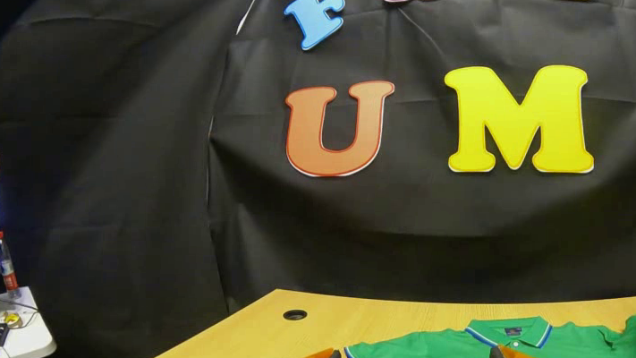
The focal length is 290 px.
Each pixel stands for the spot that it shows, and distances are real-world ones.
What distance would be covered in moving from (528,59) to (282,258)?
0.854 m

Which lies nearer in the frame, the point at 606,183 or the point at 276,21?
the point at 606,183

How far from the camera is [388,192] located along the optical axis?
24.55 inches

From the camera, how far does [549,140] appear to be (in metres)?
0.447

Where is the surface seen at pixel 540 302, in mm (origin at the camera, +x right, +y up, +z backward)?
(486, -313, -440)

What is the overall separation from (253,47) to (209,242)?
2.343 feet

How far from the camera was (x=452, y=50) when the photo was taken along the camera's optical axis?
22.68 inches

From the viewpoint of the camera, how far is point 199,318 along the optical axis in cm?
80.3

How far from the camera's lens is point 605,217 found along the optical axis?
14.71 inches

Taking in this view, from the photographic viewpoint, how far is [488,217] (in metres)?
0.511

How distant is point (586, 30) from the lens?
0.368m

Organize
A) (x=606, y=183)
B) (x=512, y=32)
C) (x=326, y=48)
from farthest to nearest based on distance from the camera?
(x=326, y=48) > (x=512, y=32) > (x=606, y=183)

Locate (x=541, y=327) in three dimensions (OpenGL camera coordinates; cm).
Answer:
(37.7, -29.5, -32.4)

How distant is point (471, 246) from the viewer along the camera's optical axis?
52.9cm

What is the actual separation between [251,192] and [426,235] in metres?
0.510

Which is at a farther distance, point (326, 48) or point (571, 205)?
point (326, 48)

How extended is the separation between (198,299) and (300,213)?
0.490 meters

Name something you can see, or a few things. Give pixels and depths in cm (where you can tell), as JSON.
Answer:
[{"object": "small white side table", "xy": [20, 331]}, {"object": "wooden table", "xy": [266, 340], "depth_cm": 45.6}]
